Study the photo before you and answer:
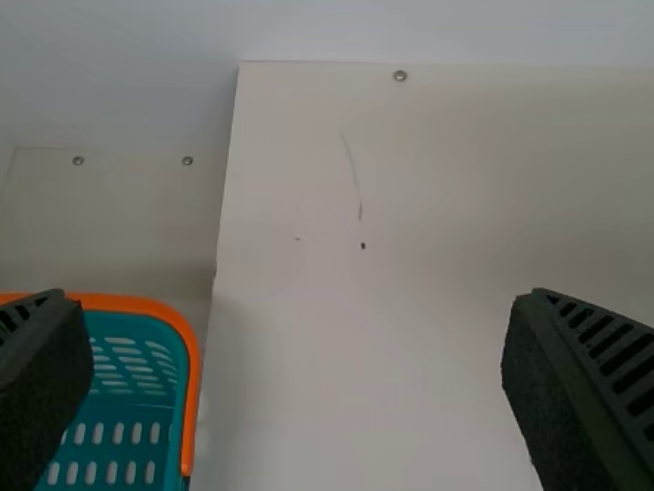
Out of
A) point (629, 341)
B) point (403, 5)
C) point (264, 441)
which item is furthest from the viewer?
point (403, 5)

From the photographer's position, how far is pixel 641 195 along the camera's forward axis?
53.0 centimetres

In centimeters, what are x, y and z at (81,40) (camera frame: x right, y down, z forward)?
(-25.5, -21.4, 60.5)

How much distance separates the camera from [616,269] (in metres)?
0.492

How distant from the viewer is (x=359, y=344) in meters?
0.461

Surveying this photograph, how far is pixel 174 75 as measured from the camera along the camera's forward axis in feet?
2.117

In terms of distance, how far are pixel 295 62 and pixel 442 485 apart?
1.446 feet

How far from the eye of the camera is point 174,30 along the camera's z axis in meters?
0.591

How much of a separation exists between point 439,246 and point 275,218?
0.485ft

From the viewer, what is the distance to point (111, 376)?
1.528 ft

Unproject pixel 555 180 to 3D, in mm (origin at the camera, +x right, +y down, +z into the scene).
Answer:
(216, -61, 539)

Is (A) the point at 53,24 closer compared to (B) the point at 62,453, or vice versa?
(B) the point at 62,453

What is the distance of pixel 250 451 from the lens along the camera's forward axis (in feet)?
1.377

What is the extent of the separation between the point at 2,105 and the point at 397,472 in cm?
61.5

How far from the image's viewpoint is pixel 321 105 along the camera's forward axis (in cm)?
58.8

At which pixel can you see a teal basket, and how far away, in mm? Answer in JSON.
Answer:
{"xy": [192, 397], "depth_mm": 372}

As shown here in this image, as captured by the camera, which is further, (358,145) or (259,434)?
(358,145)

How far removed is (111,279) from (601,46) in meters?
0.588
